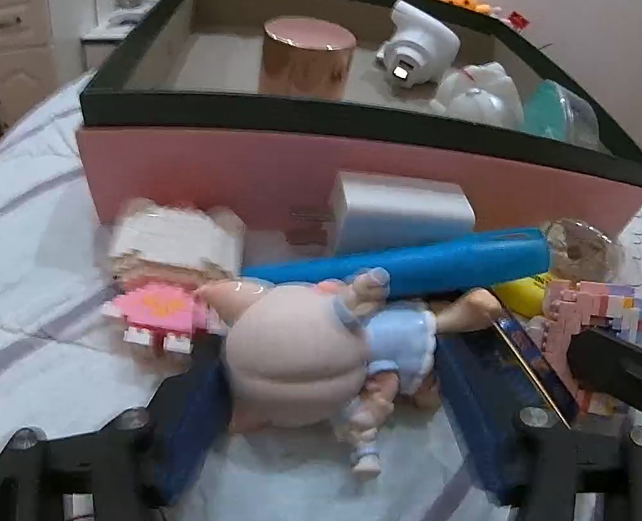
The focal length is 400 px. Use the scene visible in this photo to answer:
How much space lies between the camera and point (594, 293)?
4.42 inches

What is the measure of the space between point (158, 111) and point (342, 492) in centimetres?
12.8

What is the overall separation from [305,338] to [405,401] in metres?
0.05

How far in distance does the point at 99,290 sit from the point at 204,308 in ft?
0.15

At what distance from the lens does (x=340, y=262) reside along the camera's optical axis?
0.403 feet

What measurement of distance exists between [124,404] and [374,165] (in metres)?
0.11

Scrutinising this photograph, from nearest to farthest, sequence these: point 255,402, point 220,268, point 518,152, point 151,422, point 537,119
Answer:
1. point 151,422
2. point 255,402
3. point 220,268
4. point 518,152
5. point 537,119

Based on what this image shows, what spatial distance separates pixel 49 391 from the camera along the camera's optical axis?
0.317 ft

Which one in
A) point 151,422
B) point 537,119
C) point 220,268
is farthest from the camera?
point 537,119

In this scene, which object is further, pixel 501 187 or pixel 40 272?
pixel 501 187

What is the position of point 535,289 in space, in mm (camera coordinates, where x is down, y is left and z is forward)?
(13, -89, 148)

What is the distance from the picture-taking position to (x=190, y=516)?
0.09 meters

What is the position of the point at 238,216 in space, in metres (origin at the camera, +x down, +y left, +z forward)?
(-0.017, 0.031, 0.148)

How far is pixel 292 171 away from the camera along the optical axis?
135 millimetres

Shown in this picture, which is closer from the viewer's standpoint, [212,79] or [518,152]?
[518,152]

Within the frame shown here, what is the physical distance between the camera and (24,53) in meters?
0.74

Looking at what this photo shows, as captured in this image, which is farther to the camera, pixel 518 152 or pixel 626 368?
pixel 518 152

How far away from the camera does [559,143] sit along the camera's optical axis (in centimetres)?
13.8

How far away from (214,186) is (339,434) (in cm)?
9.2

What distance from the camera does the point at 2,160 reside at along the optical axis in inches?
6.03

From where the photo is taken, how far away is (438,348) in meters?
0.11

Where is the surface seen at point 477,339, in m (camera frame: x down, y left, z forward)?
(0.024, -0.045, 0.109)

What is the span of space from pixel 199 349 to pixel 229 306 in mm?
15
